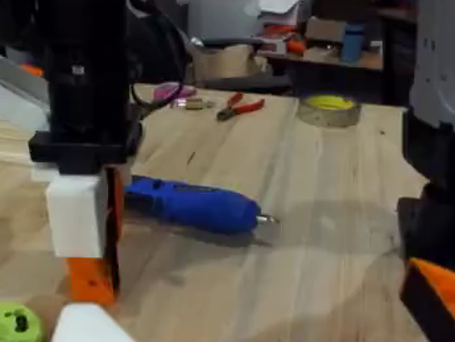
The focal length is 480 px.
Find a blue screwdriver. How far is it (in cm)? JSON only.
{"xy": [215, 210], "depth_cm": 49.9}
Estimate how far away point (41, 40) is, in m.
0.288
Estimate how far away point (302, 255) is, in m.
0.490
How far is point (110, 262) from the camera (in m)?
0.395
